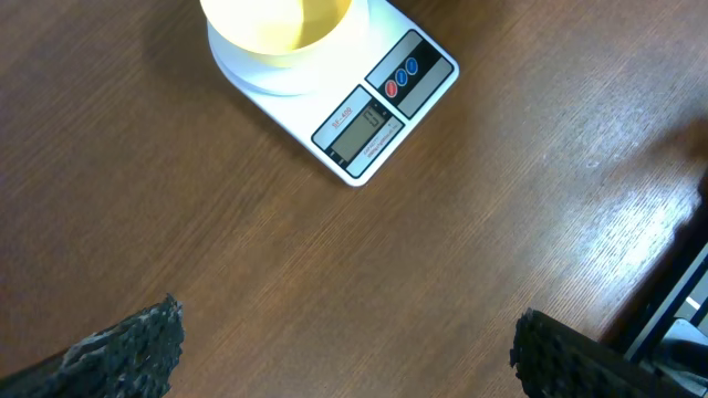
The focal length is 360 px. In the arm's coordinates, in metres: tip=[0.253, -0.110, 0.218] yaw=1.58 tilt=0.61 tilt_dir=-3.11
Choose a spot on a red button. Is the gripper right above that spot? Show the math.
Red button: at (392, 87)
Going straight down, the gripper lands at: (356, 276)
Offset right in the image ≈ 0.031 m
Offset up in the image ≈ 0.169 m
Image right, in the arm's axes = (cos(yaw), sin(yaw)) = (cos(1.58), sin(1.58)) = (-0.009, 1.000)
Image up, in the arm's axes = (-sin(yaw), cos(yaw)) = (-1.000, -0.009)
Move = offset right × image right + offset up × image up = 0.031 × (-0.009, 1.000) + 0.169 × (-1.000, -0.009) = (-0.169, 0.029) m
New position = tip + move = (0.253, -0.110) + (-0.169, 0.029) = (0.084, -0.081) m
Length of the move = √((-0.169)² + 0.029²) = 0.171 m
Lined up (within 0.02 m)? 0.171 ≥ 0.02, so no
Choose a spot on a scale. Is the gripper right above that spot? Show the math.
Scale: at (350, 101)
Going straight down, the gripper lands at: (356, 276)
Offset right in the image ≈ -0.008 m
Offset up in the image ≈ 0.154 m
Image right, in the arm's axes = (cos(yaw), sin(yaw)) = (cos(1.58), sin(1.58)) = (-0.009, 1.000)
Image up, in the arm's axes = (-sin(yaw), cos(yaw)) = (-1.000, -0.009)
Move = offset right × image right + offset up × image up = -0.008 × (-0.009, 1.000) + 0.154 × (-1.000, -0.009) = (-0.154, -0.009) m
New position = tip + move = (0.253, -0.110) + (-0.154, -0.009) = (0.099, -0.119) m
Length of the move = √((-0.154)² + (-0.009)²) = 0.154 m
Lined up (within 0.02 m)? 0.154 ≥ 0.02, so no
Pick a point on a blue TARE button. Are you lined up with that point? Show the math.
Blue TARE button: at (412, 64)
Going straight down, the gripper lands at: (356, 276)
Offset right in the image ≈ 0.049 m
Offset up in the image ≈ 0.192 m
Image right, in the arm's axes = (cos(yaw), sin(yaw)) = (cos(1.58), sin(1.58)) = (-0.009, 1.000)
Image up, in the arm's axes = (-sin(yaw), cos(yaw)) = (-1.000, -0.009)
Move = offset right × image right + offset up × image up = 0.049 × (-0.009, 1.000) + 0.192 × (-1.000, -0.009) = (-0.192, 0.047) m
New position = tip + move = (0.253, -0.110) + (-0.192, 0.047) = (0.061, -0.063) m
Length of the move = √((-0.192)² + 0.047²) = 0.198 m
Lined up (within 0.02 m)? 0.198 ≥ 0.02, so no
